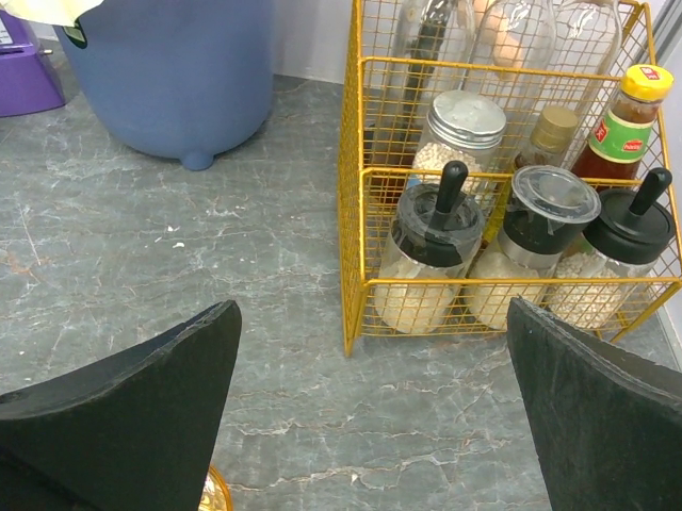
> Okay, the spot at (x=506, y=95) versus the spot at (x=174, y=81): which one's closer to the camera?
the spot at (x=506, y=95)
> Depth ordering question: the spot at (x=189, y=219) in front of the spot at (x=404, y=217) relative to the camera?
no
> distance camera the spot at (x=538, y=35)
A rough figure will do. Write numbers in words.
three hundred fifty-four millimetres
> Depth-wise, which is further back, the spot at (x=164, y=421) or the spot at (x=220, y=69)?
the spot at (x=220, y=69)
